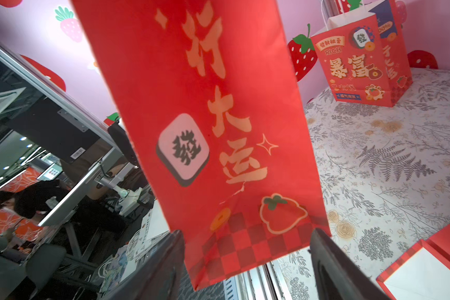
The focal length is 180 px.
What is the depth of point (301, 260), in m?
0.42
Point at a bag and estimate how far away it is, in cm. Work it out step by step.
Location: (361, 48)
Edges: (350, 11), (381, 105)
Span in pixels = √((381 − 350)² + (105 − 11)²) = 99 px
Real span ≈ 29.3 cm
Depth = focal length × real span / span in pixels = 180 × 29.3 / 99 = 53.3 cm
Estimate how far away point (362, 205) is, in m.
0.42
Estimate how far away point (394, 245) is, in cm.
34.3
